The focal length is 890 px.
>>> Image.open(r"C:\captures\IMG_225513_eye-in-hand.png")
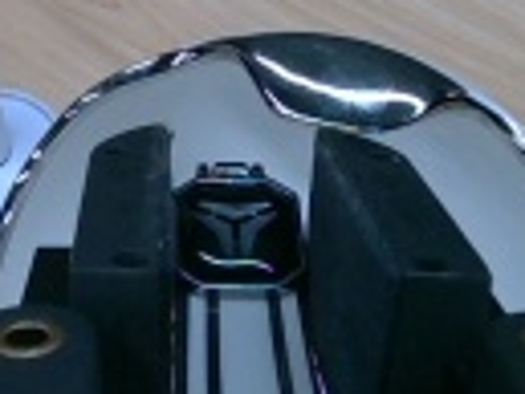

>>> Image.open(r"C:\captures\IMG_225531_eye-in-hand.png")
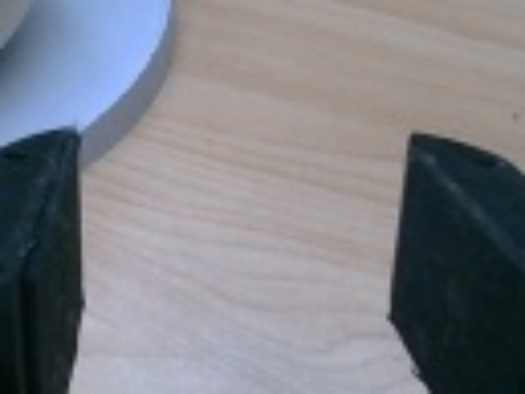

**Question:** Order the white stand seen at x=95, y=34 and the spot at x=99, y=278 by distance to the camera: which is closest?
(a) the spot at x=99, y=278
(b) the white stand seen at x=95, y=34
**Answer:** a

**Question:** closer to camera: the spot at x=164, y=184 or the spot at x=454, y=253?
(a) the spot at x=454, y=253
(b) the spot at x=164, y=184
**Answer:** a

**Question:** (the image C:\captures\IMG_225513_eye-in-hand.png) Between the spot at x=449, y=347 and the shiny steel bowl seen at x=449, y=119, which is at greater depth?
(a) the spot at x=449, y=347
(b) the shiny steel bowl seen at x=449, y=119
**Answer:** b

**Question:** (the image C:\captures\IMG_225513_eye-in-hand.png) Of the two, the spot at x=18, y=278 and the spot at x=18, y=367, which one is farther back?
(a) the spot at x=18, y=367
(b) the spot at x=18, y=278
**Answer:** b

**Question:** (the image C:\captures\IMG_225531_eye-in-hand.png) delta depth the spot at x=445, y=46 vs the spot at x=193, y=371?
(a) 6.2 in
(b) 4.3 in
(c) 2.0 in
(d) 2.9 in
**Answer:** d

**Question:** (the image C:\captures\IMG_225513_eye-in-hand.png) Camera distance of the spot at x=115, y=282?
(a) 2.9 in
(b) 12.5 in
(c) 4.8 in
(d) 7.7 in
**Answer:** a

